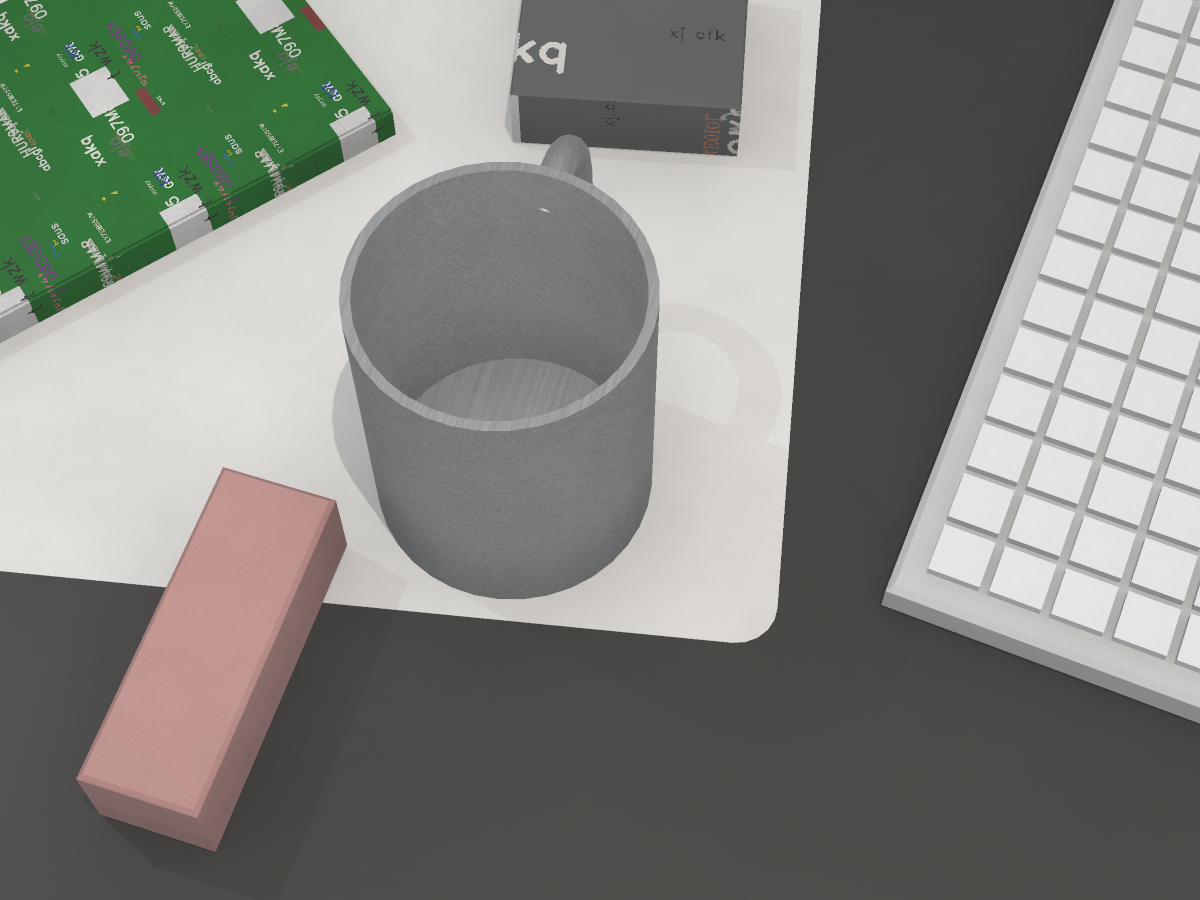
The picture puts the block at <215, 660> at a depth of 23 in.
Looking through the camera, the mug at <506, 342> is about 26 in away.
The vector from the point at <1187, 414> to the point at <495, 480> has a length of 9 in.
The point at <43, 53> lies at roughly 28 in from the camera.
